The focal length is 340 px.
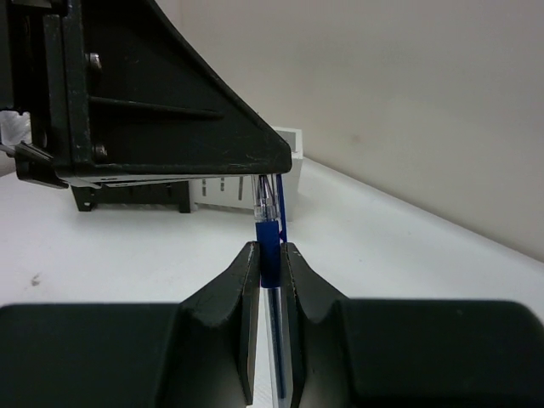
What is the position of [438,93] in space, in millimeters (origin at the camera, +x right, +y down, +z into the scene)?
(283, -182, 556)

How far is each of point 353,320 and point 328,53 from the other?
2.225 ft

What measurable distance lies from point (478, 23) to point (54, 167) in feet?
1.936

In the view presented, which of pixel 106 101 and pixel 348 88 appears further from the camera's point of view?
pixel 348 88

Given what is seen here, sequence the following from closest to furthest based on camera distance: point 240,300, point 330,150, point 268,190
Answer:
point 240,300, point 268,190, point 330,150

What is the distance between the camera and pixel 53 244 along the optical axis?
1.647ft

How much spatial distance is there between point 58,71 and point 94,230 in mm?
497

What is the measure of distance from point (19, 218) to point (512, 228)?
833 millimetres

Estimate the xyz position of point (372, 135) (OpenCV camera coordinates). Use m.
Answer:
(0.205, -0.132, 0.659)

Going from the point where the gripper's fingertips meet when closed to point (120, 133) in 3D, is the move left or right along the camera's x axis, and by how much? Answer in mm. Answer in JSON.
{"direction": "left", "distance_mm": 50}

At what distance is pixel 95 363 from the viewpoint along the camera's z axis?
3.1cm

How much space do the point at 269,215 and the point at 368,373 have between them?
11.5cm

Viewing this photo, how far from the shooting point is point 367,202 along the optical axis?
0.661m

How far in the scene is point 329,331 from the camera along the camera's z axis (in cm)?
4.2

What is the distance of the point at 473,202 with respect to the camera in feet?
1.972

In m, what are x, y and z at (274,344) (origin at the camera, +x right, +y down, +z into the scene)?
(0.002, 0.062, 0.146)

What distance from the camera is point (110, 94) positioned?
11.0 centimetres

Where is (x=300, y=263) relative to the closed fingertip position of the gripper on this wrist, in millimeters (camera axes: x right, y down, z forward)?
(10, 0, -37)

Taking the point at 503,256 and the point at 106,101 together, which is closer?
the point at 106,101

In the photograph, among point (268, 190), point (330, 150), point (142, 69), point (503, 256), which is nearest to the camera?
point (142, 69)

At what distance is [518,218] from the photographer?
0.570m

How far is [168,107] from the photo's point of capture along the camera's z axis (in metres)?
0.116

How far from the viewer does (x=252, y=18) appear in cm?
69.7

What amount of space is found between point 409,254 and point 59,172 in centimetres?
55.8

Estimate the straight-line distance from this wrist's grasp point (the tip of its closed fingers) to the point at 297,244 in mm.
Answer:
412

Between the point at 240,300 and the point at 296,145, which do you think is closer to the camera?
the point at 240,300

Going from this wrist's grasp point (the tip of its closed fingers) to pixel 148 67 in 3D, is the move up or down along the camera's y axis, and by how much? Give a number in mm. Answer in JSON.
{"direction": "up", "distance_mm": 68}
